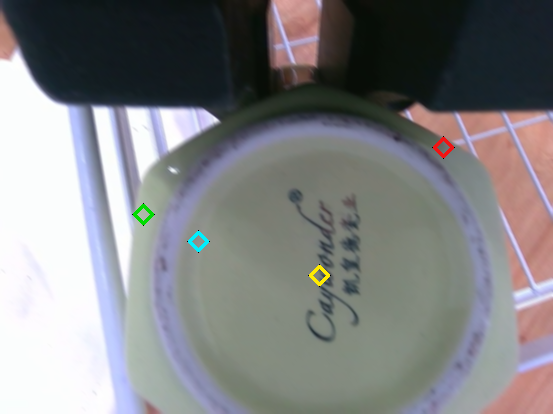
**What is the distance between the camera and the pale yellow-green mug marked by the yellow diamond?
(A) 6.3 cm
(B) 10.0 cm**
A

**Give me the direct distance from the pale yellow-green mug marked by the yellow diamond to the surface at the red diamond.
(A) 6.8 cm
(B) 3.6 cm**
B

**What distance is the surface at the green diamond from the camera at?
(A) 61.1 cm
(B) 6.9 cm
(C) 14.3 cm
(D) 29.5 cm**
B

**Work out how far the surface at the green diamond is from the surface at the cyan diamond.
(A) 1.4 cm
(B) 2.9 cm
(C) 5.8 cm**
A

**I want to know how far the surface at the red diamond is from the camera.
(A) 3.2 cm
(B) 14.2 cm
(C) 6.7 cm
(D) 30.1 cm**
C

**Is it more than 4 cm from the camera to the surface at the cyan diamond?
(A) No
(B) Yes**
B

